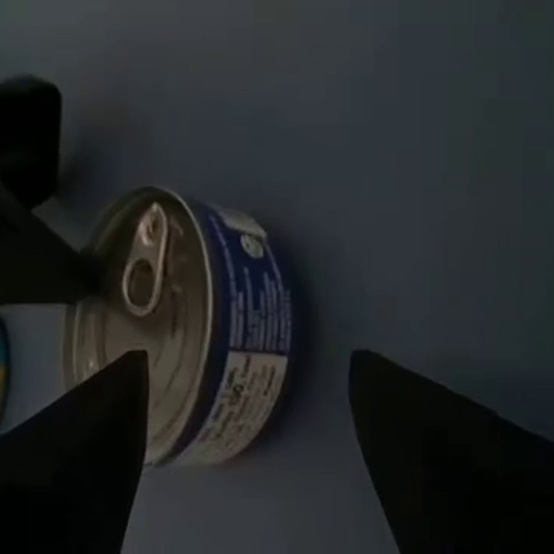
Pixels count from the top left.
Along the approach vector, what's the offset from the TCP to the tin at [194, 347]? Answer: 2.0 cm.
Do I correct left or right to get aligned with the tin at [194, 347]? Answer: Left.
